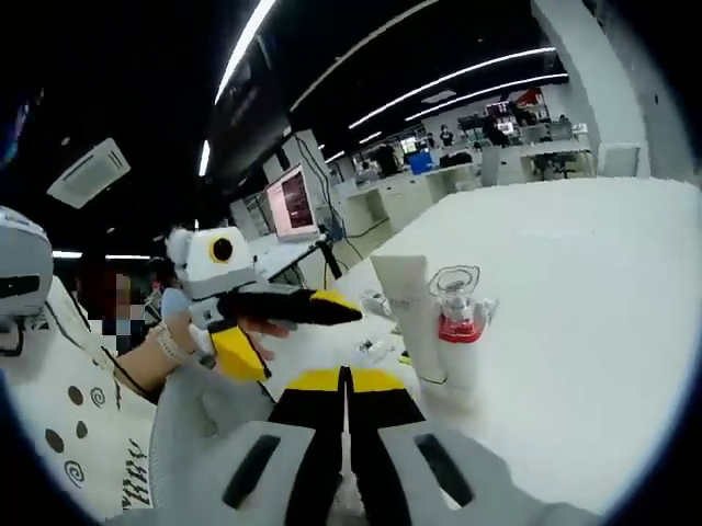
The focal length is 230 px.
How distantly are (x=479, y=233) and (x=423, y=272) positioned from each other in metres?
0.66

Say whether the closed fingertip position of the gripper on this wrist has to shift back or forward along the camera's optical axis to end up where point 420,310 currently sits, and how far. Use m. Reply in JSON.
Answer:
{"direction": "forward", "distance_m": 0.060}

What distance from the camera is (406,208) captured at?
2.92m

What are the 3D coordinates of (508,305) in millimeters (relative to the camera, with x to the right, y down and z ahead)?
(282, 74, 332)

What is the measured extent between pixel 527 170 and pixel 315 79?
2766mm

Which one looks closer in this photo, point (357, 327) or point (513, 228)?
point (357, 327)

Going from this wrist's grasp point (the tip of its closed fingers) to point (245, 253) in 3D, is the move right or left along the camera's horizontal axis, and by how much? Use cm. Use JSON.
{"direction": "left", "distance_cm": 11.4}

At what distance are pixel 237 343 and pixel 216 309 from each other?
0.194ft

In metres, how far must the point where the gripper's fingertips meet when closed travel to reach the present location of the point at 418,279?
0.08

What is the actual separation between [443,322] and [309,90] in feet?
11.44

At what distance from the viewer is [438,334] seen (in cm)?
18.1

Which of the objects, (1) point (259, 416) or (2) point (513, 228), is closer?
(1) point (259, 416)

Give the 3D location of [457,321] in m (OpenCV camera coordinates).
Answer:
(0.086, 0.046, 0.163)

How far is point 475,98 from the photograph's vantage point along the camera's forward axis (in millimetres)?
3336

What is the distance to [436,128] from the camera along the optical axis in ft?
14.29

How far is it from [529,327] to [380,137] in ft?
17.99

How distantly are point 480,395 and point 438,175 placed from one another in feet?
9.20

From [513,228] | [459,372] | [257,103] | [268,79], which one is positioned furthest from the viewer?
[257,103]

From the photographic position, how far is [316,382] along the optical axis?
88 millimetres

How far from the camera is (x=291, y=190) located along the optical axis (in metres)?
0.86

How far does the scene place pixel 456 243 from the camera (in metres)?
0.71

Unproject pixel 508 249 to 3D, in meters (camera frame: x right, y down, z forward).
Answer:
(0.427, -0.037, 0.510)

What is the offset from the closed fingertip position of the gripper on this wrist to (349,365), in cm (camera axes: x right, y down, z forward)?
(-0.8, 12.9, 26.2)

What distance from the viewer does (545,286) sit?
12.23 inches

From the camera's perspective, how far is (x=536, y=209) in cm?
64.0

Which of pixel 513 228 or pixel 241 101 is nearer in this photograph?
pixel 513 228

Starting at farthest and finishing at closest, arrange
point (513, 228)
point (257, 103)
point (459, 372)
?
1. point (257, 103)
2. point (513, 228)
3. point (459, 372)
